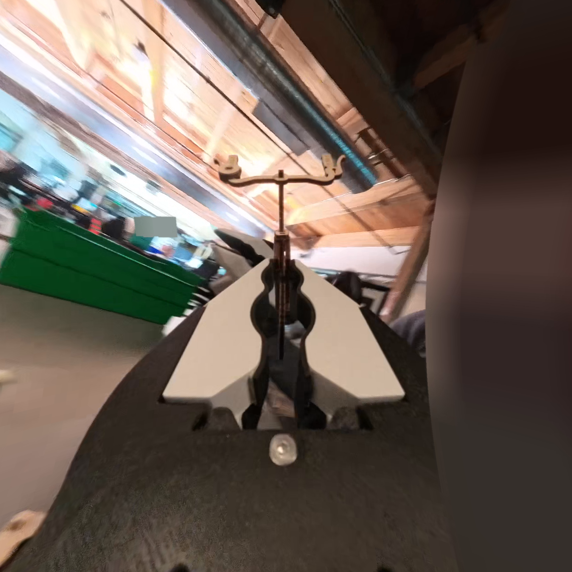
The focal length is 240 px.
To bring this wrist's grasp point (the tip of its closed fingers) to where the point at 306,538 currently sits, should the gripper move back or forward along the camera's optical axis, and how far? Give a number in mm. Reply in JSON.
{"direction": "back", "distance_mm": 113}

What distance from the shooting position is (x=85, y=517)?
0.042 m

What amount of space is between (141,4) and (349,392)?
171.22 inches

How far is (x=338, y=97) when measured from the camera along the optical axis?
292.5 centimetres

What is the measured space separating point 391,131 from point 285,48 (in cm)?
157.6

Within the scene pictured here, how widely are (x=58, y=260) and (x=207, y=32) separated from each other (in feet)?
8.752

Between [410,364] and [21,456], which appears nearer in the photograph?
[410,364]

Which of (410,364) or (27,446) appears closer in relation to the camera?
(410,364)

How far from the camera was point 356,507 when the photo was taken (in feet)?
0.140

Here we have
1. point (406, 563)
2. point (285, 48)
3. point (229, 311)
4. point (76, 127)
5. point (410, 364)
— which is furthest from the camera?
point (76, 127)

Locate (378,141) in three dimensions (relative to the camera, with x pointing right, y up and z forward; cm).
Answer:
(121.8, 190.8, 315.9)

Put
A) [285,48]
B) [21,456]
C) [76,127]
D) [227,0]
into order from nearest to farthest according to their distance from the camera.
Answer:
1. [21,456]
2. [227,0]
3. [285,48]
4. [76,127]

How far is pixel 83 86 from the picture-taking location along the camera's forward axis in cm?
446.0

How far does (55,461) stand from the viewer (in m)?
0.146

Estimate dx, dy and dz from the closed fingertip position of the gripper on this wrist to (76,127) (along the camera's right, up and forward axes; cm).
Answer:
(-436.0, 327.3, 484.0)

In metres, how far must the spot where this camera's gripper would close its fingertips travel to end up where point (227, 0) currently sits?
2.856

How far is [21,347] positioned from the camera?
0.228 metres

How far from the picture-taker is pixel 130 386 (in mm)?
66

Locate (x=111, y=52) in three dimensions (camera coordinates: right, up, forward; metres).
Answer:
(-3.011, 4.028, 4.136)

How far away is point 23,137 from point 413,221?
7590 millimetres

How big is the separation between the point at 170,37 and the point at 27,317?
15.631 feet

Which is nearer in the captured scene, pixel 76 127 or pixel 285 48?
pixel 285 48

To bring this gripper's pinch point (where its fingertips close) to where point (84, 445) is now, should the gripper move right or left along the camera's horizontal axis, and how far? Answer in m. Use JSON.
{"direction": "left", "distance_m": 0.046}

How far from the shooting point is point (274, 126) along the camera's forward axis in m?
2.616

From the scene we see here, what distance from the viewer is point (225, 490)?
0.045 m

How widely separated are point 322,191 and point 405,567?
5.380 m

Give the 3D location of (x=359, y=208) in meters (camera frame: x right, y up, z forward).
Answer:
(1.298, 1.371, 4.241)
